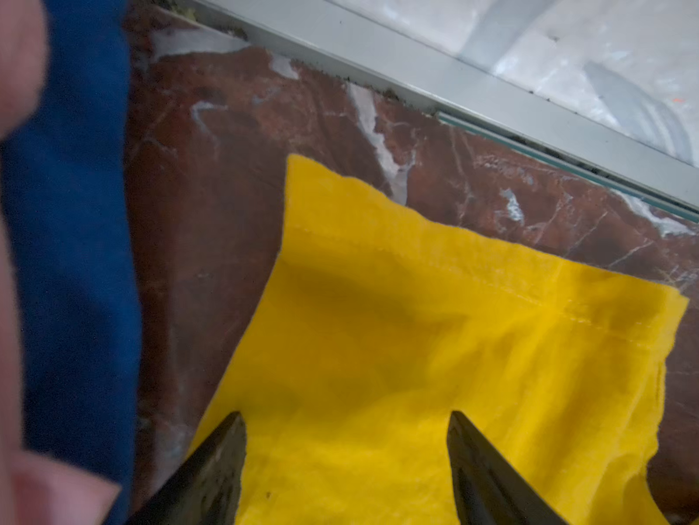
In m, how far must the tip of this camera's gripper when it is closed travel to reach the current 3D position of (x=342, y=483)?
0.022

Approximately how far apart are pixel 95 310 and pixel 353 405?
3.14 inches

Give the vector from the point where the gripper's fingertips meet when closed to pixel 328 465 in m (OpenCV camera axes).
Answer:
(-0.005, 0.014, 0.007)

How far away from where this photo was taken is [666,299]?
0.400 feet

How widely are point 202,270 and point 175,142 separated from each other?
4.0cm

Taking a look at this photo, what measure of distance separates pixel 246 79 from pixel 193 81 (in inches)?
0.67

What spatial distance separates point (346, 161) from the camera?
0.107 meters

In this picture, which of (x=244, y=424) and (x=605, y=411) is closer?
(x=244, y=424)

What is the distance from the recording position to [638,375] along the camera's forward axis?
0.120 meters

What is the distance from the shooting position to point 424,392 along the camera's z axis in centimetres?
10.8

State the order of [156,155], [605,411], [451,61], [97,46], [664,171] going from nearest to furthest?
[97,46]
[156,155]
[605,411]
[451,61]
[664,171]

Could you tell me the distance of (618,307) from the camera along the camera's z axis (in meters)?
0.123

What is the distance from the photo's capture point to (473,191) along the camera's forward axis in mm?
118

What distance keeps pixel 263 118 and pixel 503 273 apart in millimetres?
103

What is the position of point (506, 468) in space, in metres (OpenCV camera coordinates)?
(0.037, 0.045, 0.069)

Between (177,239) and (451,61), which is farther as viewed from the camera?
(451,61)

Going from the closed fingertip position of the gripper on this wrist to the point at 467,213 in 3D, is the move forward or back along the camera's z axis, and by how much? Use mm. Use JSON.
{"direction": "forward", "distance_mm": 23}

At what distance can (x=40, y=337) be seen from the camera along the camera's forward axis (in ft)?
0.216

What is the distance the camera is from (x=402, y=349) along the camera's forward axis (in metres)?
0.107

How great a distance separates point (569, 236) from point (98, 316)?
6.64 inches

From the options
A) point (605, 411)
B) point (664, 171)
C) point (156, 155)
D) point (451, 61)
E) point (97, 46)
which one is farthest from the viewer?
point (664, 171)

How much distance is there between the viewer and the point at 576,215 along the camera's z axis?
0.129 meters

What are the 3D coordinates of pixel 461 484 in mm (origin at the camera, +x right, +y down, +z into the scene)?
(32, 59, 84)

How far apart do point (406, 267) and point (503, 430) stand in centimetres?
7.0

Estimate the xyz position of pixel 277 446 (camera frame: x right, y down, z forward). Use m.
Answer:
(-0.024, 0.057, 0.097)

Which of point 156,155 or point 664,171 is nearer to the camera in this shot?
point 156,155

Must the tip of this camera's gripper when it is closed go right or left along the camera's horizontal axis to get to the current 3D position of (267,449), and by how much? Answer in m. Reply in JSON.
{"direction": "left", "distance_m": 0.025}
